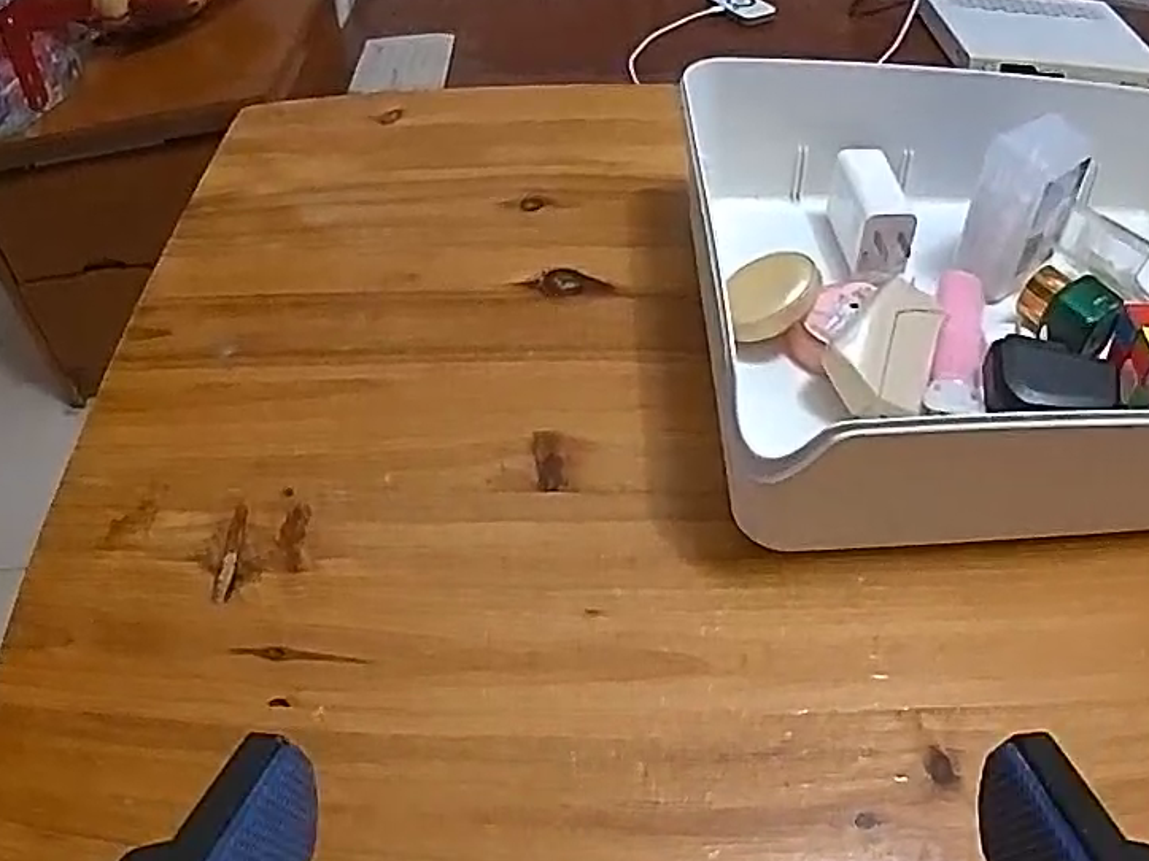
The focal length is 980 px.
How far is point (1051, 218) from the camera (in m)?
0.420
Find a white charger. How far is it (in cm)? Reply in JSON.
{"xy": [870, 208], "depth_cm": 43.6}
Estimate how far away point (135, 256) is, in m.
1.068
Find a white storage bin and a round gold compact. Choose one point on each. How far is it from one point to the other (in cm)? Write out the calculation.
White storage bin: at (816, 480), depth ≈ 32.6 cm
Round gold compact: at (773, 294), depth ≈ 42.3 cm
Offset across the image ≈ 8.3 cm
Depth offset = 42.3 - 32.6 = 9.7 cm
Total distance = √(offset across the image² + depth offset²) = √(8.3² + 9.7²) = 12.8 cm
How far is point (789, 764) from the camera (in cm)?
32.4
